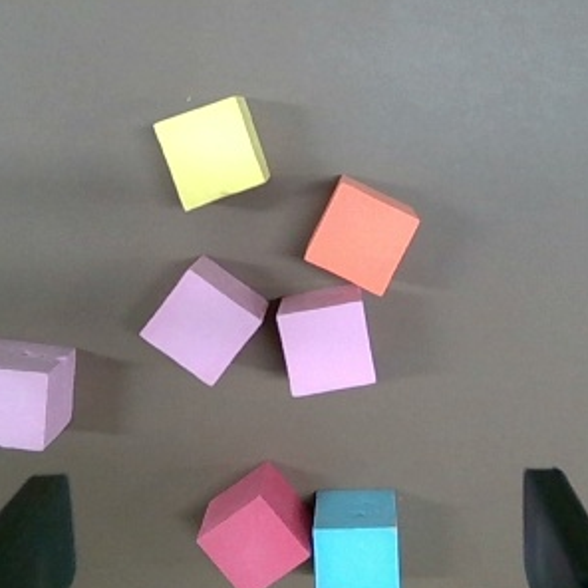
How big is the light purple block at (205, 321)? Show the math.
Physical size ≈ 7.1 cm
Edges: (177, 361), (236, 278)
Size in the image = √((236 − 177)² + (361 − 278)²) = 102 px
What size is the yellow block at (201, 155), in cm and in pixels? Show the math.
Physical size ≈ 6.3 cm
Edges: (169, 167), (257, 136)
Size in the image = √((257 − 169)² + (167 − 136)²) = 93 px
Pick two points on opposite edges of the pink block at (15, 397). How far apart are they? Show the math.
Physical size ≈ 7.8 cm
Edges: (12, 448), (19, 341)
Size in the image = √((19 − 12)² + (448 − 341)²) = 107 px
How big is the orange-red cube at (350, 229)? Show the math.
Physical size ≈ 6.2 cm
Edges: (321, 216), (404, 255)
Size in the image = √((404 − 321)² + (255 − 216)²) = 92 px
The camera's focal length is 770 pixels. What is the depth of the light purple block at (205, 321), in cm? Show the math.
Depth = focal length × physical size ÷ size in the image = 770 × 7.1 ÷ 102 = 53.6 cm
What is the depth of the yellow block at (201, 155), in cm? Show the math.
Depth = focal length × physical size ÷ size in the image = 770 × 6.3 ÷ 93 = 52.2 cm
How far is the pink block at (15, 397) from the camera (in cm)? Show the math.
Depth = focal length × physical size ÷ size in the image = 770 × 7.8 ÷ 107 = 56.1 cm
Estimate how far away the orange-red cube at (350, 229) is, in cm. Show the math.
Depth = focal length × physical size ÷ size in the image = 770 × 6.2 ÷ 92 = 51.9 cm
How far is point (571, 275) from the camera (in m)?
0.582
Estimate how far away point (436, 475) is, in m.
0.601
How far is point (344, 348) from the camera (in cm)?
52.9
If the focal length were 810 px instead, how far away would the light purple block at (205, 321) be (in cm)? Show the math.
Depth = focal length × physical size ÷ size in the image = 810 × 7.1 ÷ 102 = 56.4 cm
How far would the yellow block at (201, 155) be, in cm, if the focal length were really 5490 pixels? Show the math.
Depth = focal length × physical size ÷ size in the image = 5490 × 6.3 ÷ 93 = 371.9 cm
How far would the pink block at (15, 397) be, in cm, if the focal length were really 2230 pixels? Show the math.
Depth = focal length × physical size ÷ size in the image = 2230 × 7.8 ÷ 107 = 162.6 cm
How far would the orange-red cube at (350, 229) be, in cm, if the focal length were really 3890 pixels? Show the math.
Depth = focal length × physical size ÷ size in the image = 3890 × 6.2 ÷ 92 = 262.2 cm
